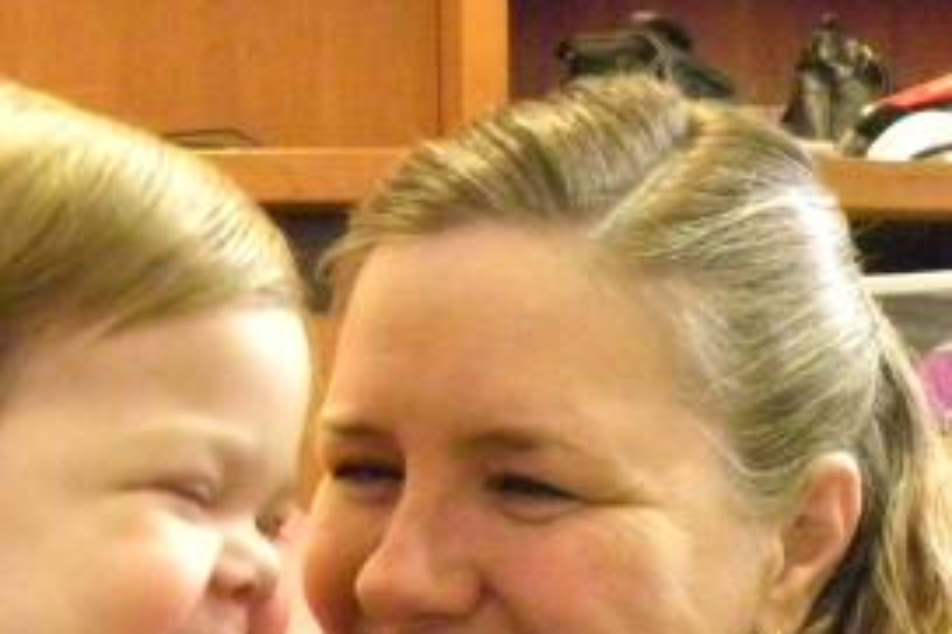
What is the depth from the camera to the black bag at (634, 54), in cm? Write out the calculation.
Opposite edges: (556, 57), (730, 80)
Real span across the view ≈ 19.0 cm
Apparent span = √((730 − 556)² + (80 − 57)²) = 176 px
Focal length ≈ 2060 px
Depth = focal length × real span ÷ apparent span = 2060 × 19.0 ÷ 176 = 222.4 cm
